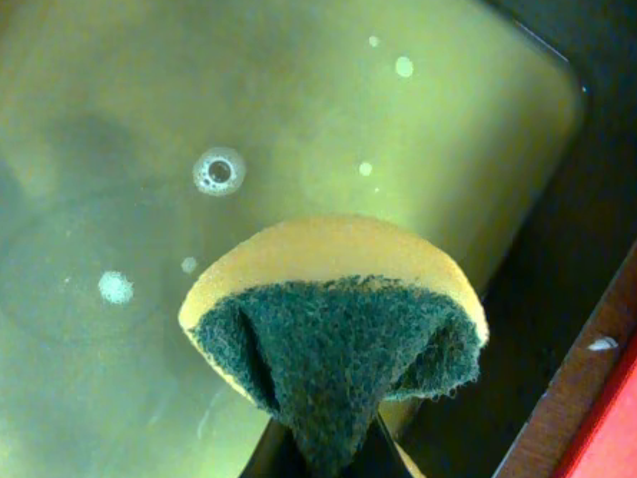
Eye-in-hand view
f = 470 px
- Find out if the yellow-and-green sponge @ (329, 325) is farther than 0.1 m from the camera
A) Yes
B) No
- B
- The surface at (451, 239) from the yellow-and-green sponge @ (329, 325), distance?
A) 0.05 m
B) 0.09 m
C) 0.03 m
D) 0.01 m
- B
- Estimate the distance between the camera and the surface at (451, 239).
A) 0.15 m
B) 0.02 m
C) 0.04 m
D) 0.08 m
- A
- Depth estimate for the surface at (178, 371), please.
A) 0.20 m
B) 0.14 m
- B
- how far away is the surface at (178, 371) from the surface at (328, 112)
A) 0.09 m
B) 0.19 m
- A
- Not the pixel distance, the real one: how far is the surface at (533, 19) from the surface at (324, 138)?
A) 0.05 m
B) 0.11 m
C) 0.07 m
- C
